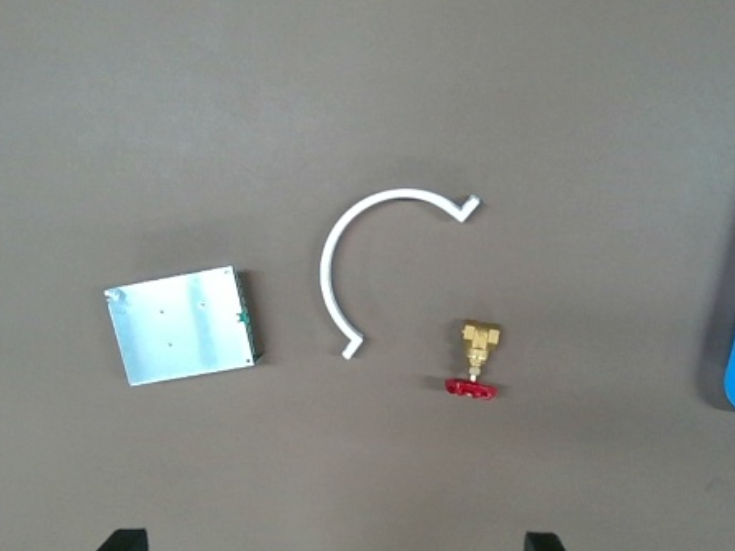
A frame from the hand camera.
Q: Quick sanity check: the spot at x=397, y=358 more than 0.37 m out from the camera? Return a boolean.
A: true
